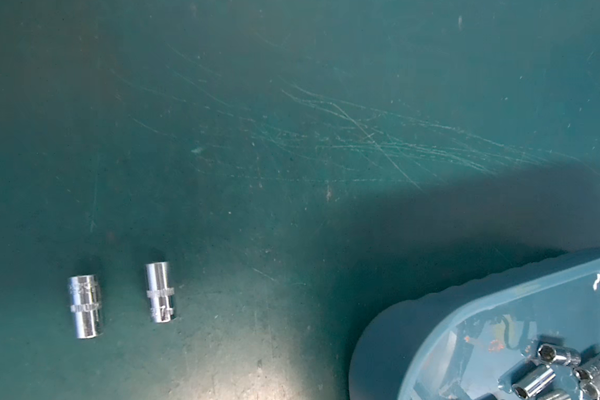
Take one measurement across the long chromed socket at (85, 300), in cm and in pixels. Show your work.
True span ~ 2.5 cm
Edge pixels: (83, 275), (88, 338)
Span in pixels = sqrt((88 - 83)**2 + (338 - 275)**2) = 63 px
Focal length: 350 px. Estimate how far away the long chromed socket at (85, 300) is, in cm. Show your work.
Depth = focal length * true span / span in pixels = 350 * 2.5 / 63 = 13.9 cm
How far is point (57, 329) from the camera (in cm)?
15.2
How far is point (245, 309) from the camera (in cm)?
17.7
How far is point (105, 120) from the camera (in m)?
0.153
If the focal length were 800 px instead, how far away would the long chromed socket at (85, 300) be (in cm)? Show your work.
Depth = focal length * true span / span in pixels = 800 * 2.5 / 63 = 31.7 cm
